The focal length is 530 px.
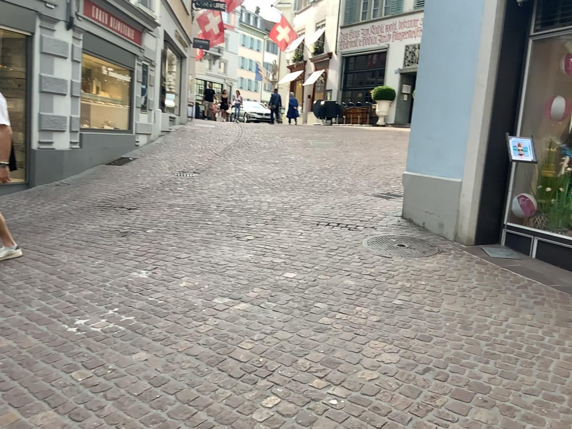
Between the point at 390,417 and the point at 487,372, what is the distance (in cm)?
74

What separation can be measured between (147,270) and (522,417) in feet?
10.2

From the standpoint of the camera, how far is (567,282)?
445cm

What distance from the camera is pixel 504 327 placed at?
3.39m

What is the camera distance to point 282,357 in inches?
115

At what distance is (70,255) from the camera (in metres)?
4.92

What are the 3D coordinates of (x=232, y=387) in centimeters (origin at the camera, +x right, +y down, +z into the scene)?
(-26, 85, 261)

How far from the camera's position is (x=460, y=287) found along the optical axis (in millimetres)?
4166

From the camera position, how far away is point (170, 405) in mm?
2458

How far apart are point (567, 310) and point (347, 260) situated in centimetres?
180

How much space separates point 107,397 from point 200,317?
1019 mm

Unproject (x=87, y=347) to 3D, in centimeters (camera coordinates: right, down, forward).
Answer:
(-114, 77, 307)

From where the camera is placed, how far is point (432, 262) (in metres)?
4.82

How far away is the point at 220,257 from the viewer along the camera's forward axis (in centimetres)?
482

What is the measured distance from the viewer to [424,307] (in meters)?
3.71

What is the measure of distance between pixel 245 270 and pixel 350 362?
5.86ft

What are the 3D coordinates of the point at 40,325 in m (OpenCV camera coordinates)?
(-1.57, 0.71, 3.41)

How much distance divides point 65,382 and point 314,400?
1.26 meters
